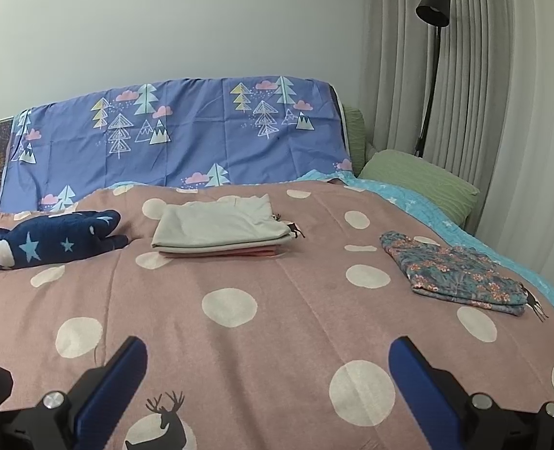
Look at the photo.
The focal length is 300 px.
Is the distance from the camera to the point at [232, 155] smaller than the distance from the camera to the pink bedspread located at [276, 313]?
No.
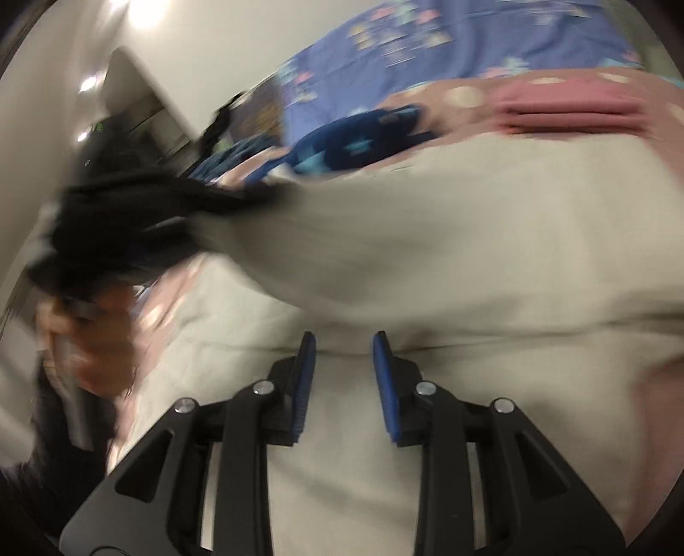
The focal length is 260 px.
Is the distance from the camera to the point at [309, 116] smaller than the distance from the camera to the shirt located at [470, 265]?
No.
